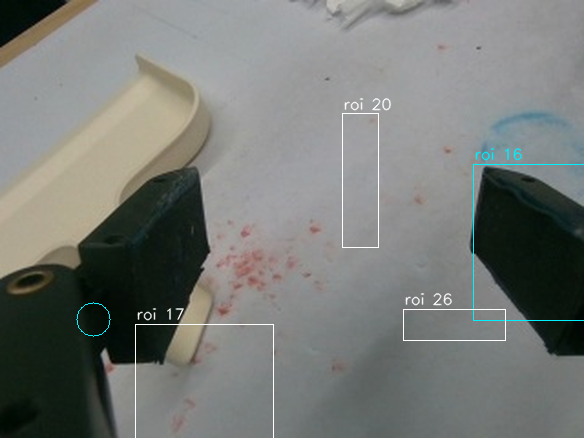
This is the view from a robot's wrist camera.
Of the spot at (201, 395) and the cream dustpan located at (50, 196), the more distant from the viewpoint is the cream dustpan located at (50, 196).
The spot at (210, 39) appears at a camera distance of 280mm.
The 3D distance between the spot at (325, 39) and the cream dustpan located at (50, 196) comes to 188mm.
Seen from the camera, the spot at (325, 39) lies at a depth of 242mm.
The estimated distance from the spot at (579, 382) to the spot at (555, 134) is 101mm.
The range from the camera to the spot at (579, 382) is 115mm.
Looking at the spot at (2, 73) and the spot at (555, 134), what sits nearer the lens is the spot at (555, 134).
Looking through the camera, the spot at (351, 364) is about 139mm away.
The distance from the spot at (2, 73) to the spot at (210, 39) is 194mm.
